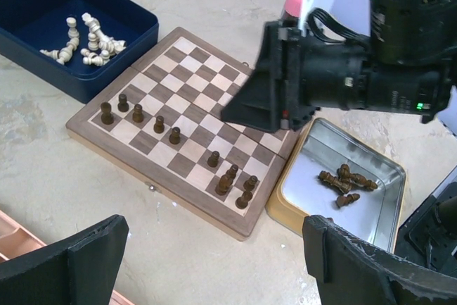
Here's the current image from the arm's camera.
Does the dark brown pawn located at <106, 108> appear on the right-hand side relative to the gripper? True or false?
False
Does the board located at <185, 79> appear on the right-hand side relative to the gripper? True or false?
False
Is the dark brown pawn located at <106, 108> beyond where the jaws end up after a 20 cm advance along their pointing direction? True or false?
True
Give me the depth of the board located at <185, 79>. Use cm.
49.5 cm
